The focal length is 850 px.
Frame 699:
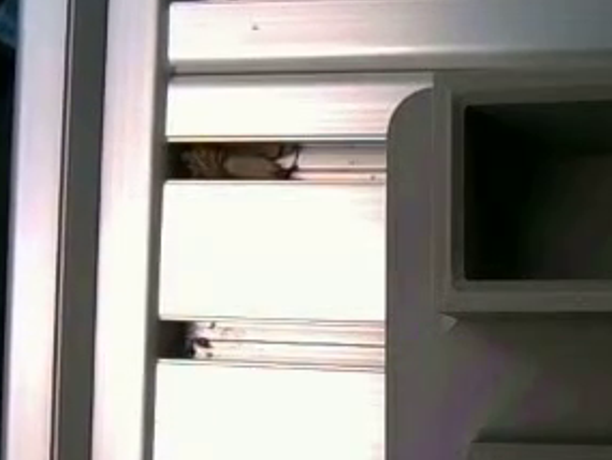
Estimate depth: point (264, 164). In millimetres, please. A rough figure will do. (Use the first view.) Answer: The camera sees point (264, 164) at a depth of 211 mm.
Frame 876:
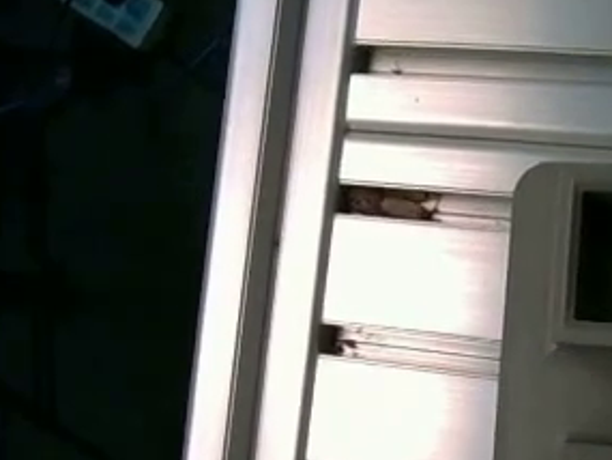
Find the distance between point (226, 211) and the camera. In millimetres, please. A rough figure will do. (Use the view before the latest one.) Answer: Relative to the camera, point (226, 211) sits at a depth of 209 mm.
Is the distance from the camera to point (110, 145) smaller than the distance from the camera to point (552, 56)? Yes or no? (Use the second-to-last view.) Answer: no
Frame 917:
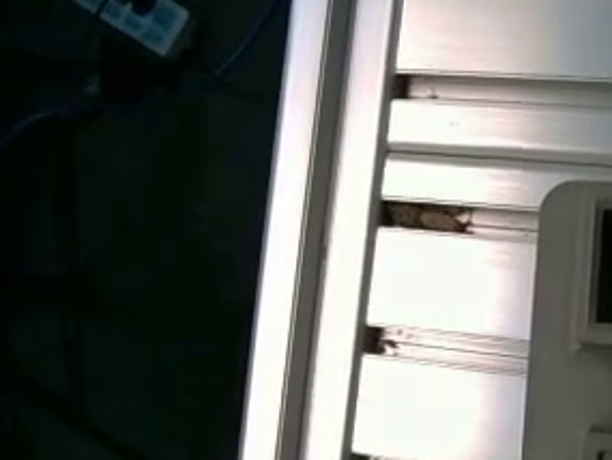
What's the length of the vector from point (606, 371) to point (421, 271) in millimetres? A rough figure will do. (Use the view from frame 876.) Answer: Point (606, 371) and point (421, 271) are 54 mm apart.
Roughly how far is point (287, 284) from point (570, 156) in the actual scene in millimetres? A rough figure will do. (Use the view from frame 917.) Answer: distance from point (287, 284) to point (570, 156) is roughly 89 mm
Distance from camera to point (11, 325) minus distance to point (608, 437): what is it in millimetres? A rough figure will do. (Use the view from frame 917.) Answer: Depth-wise, point (11, 325) exceeds point (608, 437) by 1207 mm.
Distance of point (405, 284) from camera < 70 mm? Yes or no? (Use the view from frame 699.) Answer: no
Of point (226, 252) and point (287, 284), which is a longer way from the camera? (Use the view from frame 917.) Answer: Of point (226, 252) and point (287, 284), the one with the larger depth is point (226, 252).
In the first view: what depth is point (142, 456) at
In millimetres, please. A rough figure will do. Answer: Point (142, 456) lies at roughly 208 mm from the camera.
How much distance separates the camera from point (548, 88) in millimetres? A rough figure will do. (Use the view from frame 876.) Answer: Relative to the camera, point (548, 88) sits at a depth of 222 mm.
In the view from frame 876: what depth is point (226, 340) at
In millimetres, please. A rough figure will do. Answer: The camera is separated from point (226, 340) by 227 mm.
